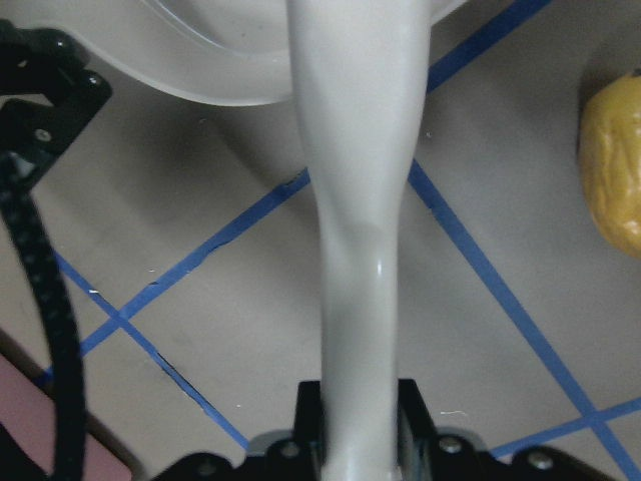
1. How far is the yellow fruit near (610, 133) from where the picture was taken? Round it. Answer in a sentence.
That's 0.19 m.
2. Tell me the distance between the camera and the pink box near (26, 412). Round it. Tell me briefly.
Approximately 0.36 m.
